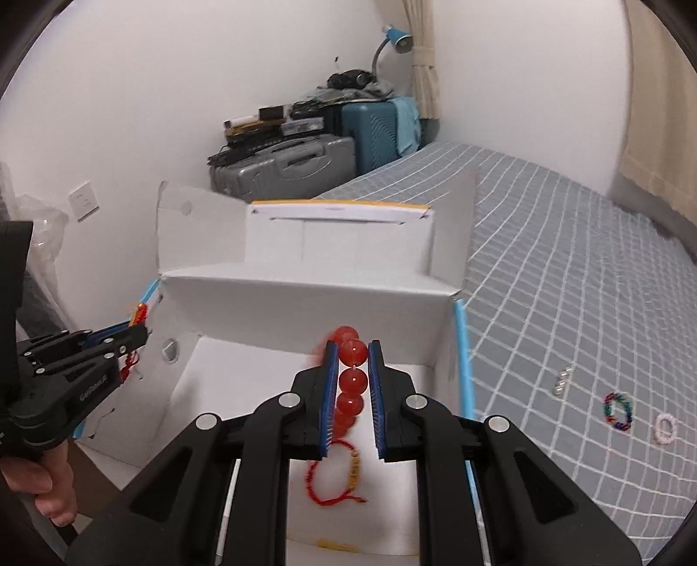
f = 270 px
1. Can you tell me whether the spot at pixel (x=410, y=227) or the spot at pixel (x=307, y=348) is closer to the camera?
The spot at pixel (x=307, y=348)
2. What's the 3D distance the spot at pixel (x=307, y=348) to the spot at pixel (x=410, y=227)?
26.5 centimetres
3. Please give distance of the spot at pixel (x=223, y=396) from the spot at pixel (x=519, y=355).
39.0 centimetres
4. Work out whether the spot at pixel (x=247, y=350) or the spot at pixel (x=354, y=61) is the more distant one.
The spot at pixel (x=354, y=61)
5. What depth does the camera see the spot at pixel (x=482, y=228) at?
58.9 centimetres
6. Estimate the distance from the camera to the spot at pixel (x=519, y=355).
31.0 centimetres
